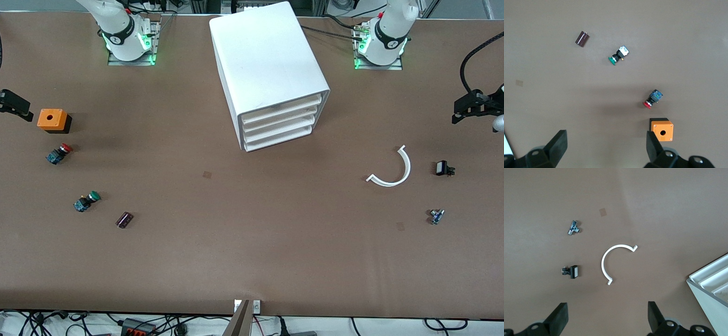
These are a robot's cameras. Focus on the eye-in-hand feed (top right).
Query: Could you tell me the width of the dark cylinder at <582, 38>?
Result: 3.3 cm.
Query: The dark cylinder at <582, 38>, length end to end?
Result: 5.3 cm.
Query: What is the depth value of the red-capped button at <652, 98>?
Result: 54.0 cm.
